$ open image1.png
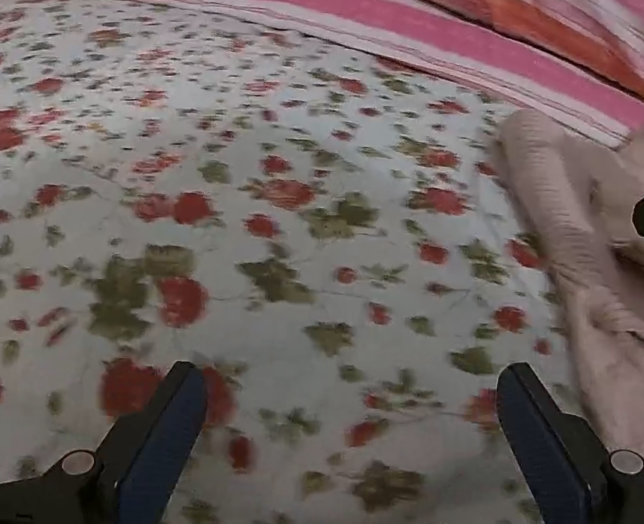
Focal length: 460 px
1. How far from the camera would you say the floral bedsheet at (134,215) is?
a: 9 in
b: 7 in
b
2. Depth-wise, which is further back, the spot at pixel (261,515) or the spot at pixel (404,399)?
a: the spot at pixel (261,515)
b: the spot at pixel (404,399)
b
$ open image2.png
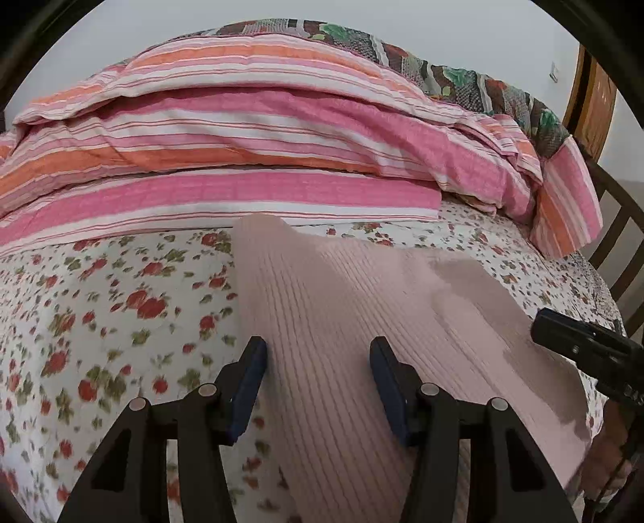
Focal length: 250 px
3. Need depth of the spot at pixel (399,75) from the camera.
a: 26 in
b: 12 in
b
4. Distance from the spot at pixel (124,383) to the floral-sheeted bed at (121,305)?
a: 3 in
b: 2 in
a
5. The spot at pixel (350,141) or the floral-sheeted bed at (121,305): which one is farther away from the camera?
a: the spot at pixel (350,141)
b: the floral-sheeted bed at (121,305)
a
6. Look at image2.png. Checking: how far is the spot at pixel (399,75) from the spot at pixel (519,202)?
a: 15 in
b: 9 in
a
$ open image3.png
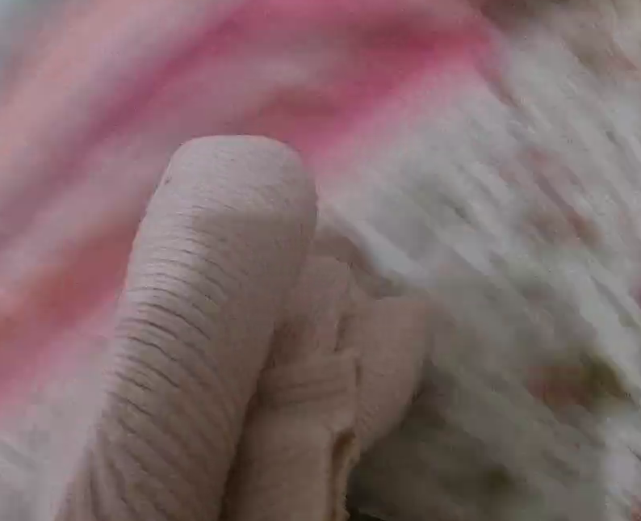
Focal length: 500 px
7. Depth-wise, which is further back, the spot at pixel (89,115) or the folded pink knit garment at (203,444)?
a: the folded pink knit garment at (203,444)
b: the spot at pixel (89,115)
b
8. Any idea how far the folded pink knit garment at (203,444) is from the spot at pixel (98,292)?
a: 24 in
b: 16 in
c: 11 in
b
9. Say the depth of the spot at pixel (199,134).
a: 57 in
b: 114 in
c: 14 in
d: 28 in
c
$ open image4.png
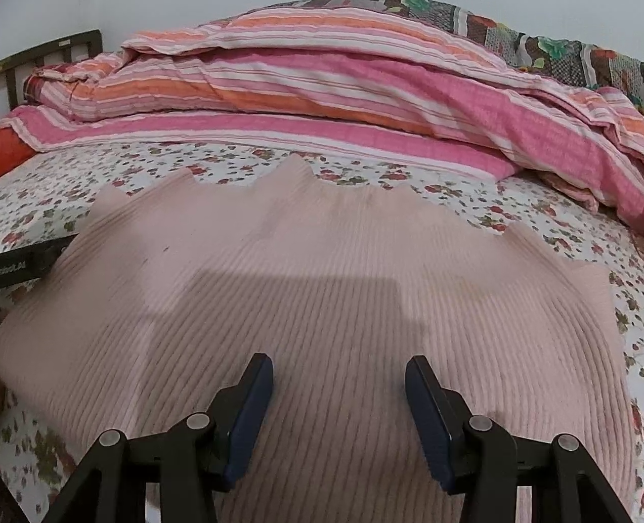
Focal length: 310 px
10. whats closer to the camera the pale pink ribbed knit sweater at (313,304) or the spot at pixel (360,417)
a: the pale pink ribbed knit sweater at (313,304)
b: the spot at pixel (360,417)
b
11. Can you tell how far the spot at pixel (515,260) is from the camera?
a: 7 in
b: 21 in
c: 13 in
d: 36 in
a
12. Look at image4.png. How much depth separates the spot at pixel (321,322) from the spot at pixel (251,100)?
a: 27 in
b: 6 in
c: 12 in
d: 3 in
c
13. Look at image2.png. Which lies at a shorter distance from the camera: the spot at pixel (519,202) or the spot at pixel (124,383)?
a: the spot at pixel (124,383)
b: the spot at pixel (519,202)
a
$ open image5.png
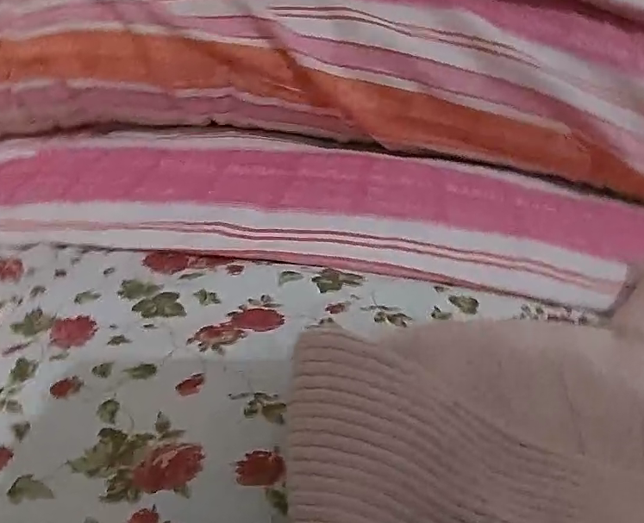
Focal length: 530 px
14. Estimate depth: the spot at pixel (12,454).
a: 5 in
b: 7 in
a
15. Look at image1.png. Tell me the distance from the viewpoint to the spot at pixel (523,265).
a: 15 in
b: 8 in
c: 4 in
b
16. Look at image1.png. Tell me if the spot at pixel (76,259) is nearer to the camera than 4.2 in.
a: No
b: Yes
a
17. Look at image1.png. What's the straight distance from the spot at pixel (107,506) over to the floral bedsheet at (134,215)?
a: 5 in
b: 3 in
a
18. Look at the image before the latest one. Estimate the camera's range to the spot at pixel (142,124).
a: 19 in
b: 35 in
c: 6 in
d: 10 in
a
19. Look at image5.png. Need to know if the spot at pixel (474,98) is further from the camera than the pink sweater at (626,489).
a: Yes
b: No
a
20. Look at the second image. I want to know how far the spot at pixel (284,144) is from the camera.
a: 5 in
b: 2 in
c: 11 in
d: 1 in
c
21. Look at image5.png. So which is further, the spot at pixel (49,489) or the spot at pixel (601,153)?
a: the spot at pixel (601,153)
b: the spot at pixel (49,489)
a
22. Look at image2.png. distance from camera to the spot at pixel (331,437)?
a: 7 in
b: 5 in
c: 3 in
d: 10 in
c
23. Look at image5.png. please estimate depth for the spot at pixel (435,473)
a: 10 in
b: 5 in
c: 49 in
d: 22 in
b
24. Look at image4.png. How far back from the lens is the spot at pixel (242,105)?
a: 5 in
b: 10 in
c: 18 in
c
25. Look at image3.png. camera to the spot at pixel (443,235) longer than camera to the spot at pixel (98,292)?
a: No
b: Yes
a
